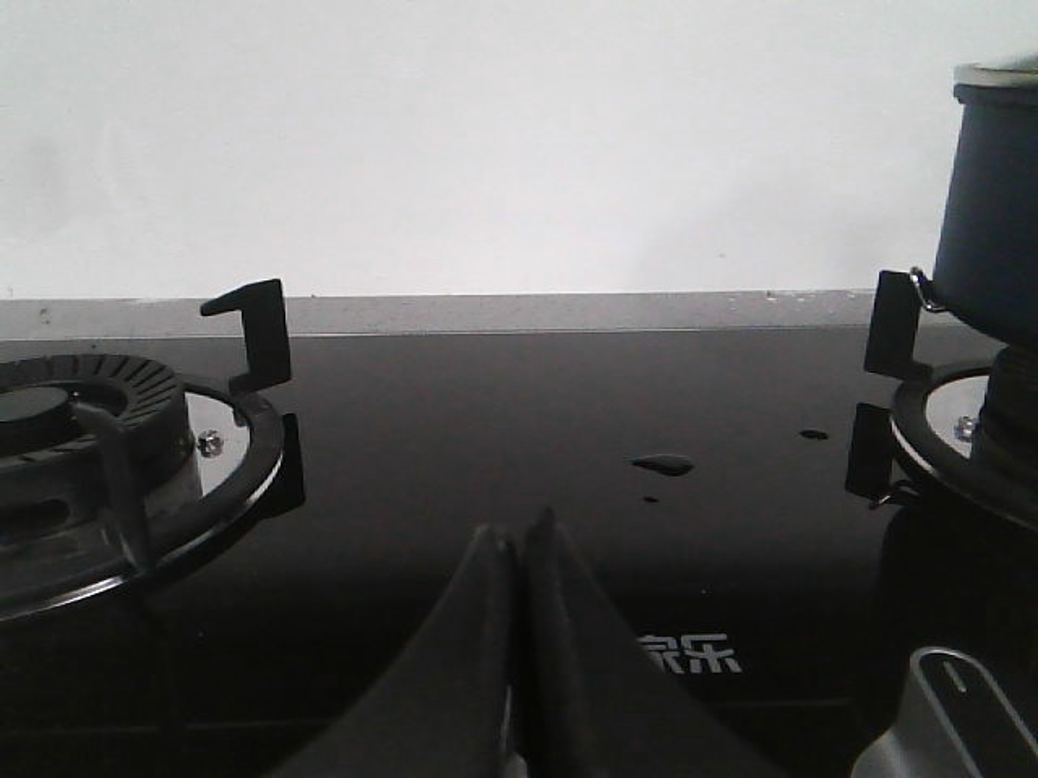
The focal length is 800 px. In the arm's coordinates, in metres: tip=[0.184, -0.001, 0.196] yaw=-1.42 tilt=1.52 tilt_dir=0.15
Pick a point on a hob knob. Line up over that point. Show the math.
Hob knob: at (949, 731)
Spot straight below the gripper: below the image
Error right in the image: about 0.092 m
Error up in the image: about 0.029 m
Image right, in the arm's axes = (cos(yaw), sin(yaw)) = (cos(-1.42), sin(-1.42)) = (0.150, -0.989)
Image up, in the arm's axes = (-sin(yaw), cos(yaw)) = (0.989, 0.150)
Move = error right * image right + error up * image up = 0.092 * (0.150, -0.989) + 0.029 * (0.989, 0.150) = (0.042, -0.087) m
Target = tip + move = (0.184, -0.001) + (0.042, -0.087) = (0.226, -0.088) m
Distance to move = sqrt(0.042^2 + (-0.087)^2) = 0.097 m
Already lined up (within 0.02 m)? 0.097 >= 0.02, so no
